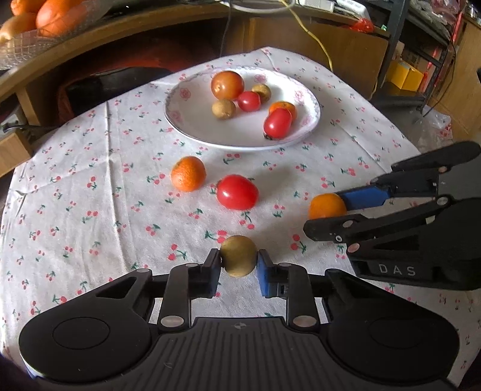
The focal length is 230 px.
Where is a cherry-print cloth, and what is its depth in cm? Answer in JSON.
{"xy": [94, 209], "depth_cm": 19.0}
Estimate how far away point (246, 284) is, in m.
0.163
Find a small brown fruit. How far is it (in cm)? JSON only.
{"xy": [224, 107], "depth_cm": 24.0}
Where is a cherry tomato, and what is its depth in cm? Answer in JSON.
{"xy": [237, 193], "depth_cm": 18.1}
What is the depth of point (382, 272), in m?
0.089
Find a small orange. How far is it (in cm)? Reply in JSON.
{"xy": [188, 175], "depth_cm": 18.9}
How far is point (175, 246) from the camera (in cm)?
17.7
